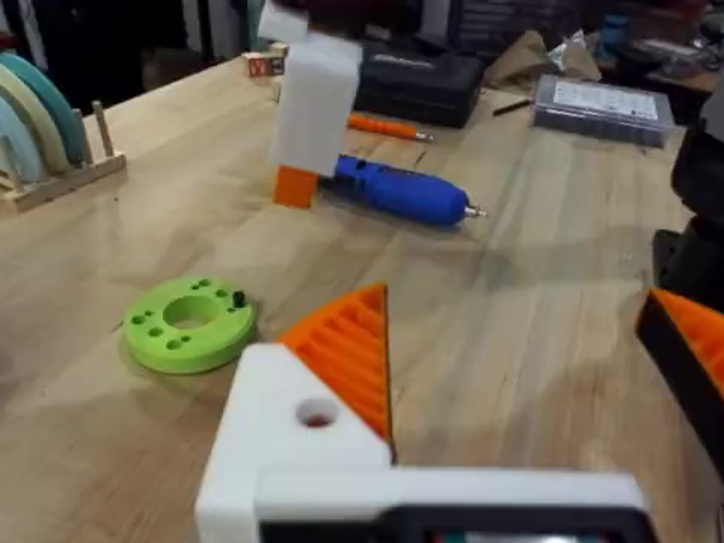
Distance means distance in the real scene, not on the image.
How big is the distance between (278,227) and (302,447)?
429mm

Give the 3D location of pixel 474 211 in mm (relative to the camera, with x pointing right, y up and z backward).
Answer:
(115, 61, -558)

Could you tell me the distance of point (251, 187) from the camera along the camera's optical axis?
602 millimetres

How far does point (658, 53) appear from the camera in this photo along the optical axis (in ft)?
4.153

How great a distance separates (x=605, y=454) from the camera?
1.110 ft

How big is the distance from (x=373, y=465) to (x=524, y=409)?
0.906 feet

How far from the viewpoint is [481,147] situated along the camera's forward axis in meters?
0.729

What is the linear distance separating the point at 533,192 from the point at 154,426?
0.472 m

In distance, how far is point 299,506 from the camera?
0.348 feet

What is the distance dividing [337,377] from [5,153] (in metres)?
0.508

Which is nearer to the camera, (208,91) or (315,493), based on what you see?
(315,493)

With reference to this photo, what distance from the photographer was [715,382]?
0.489 ft

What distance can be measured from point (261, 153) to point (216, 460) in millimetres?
595

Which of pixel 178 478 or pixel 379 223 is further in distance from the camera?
pixel 379 223

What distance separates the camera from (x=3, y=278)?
0.454 meters

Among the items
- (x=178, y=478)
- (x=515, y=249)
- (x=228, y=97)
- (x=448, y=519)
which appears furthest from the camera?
(x=228, y=97)

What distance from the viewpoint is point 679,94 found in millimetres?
1114

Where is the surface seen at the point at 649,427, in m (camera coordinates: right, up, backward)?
(0.192, -0.104, -0.358)

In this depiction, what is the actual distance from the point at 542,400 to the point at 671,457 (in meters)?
0.085

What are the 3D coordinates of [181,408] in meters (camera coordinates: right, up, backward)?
(-0.114, -0.087, -0.355)

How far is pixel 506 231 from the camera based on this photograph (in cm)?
55.5

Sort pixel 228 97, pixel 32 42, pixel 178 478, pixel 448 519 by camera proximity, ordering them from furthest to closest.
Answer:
1. pixel 32 42
2. pixel 228 97
3. pixel 178 478
4. pixel 448 519

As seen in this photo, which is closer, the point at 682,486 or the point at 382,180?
the point at 682,486
